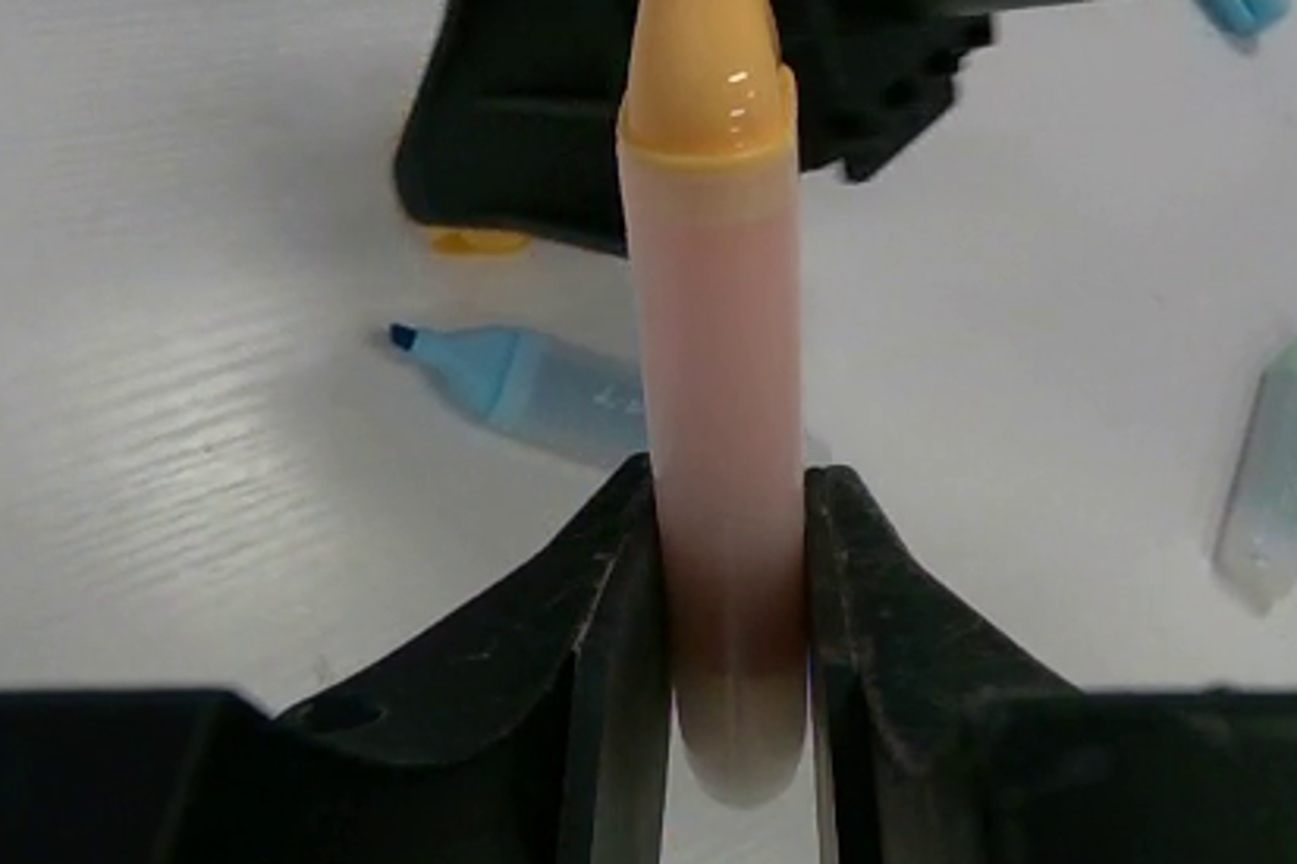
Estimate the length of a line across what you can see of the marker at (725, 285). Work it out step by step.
Real span ≈ 1.3 cm
Endpoints: (635, 287), (798, 284)
Apparent span = √((798 − 635)² + (287 − 284)²) = 163 px
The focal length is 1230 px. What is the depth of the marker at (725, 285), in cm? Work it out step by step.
Distance = focal length × real span / apparent span = 1230 × 1.3 / 163 = 9.8 cm
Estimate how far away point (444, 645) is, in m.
0.087
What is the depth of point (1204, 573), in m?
0.342
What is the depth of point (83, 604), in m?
0.218
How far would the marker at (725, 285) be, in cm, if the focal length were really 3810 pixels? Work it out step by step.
Distance = focal length × real span / apparent span = 3810 × 1.3 / 163 = 30.4 cm
